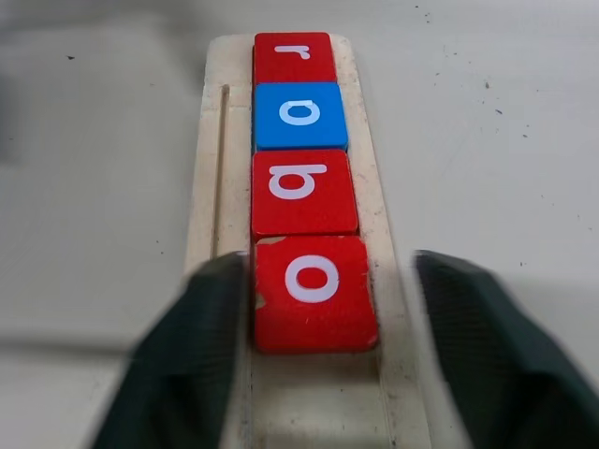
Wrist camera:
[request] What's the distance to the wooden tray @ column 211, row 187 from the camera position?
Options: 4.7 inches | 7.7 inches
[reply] 4.7 inches
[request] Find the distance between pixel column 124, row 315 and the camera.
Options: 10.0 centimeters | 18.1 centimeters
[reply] 10.0 centimeters
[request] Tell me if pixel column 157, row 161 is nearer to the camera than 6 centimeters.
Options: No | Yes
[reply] No
